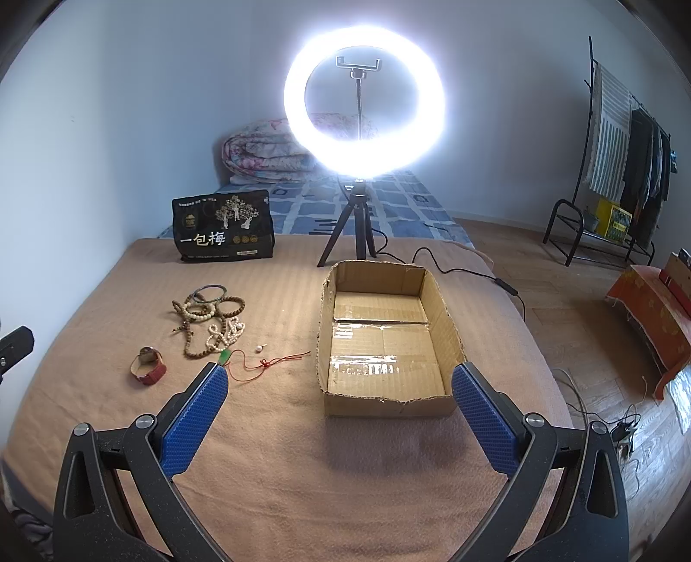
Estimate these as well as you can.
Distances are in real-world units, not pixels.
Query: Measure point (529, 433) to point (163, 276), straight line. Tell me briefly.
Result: The distance separating point (529, 433) and point (163, 276) is roughly 0.652 meters.
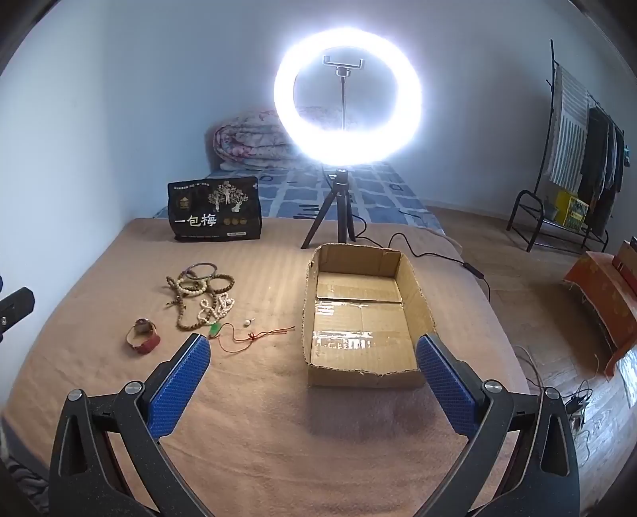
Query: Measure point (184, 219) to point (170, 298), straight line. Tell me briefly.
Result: The distance separating point (184, 219) and point (170, 298) is roughly 0.222 meters.
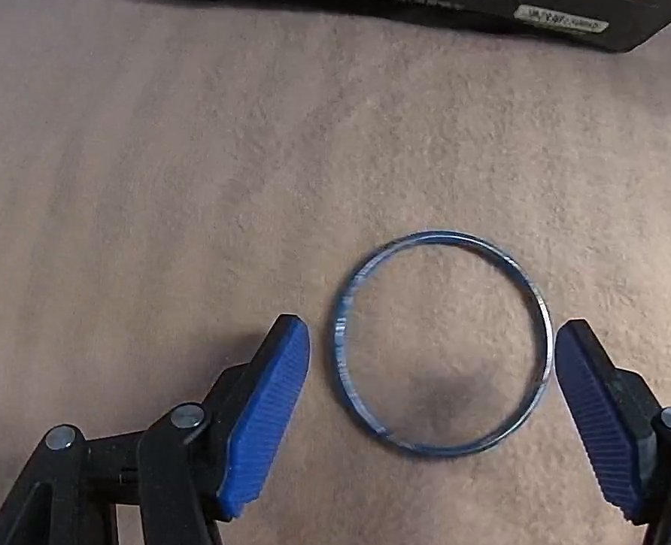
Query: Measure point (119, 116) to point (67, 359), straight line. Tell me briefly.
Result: The distance separating point (119, 116) and point (67, 359) is roughly 0.082 meters.
